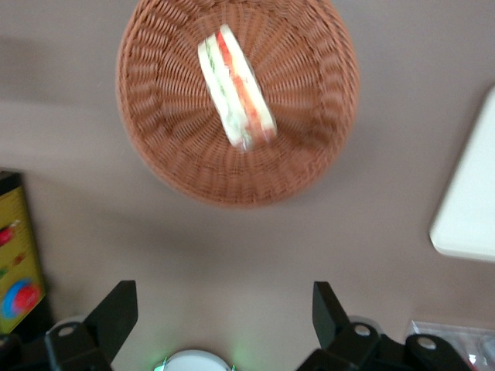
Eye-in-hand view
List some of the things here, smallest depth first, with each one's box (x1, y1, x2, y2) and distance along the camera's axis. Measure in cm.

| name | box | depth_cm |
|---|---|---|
| wrapped sandwich | [198, 25, 276, 151] | 30.9 |
| brown wicker basket | [117, 0, 358, 207] | 37.8 |
| white plastic tray | [430, 87, 495, 261] | 46.5 |
| yellow control box | [0, 172, 46, 333] | 50.4 |
| clear plastic container | [408, 321, 495, 371] | 56.1 |

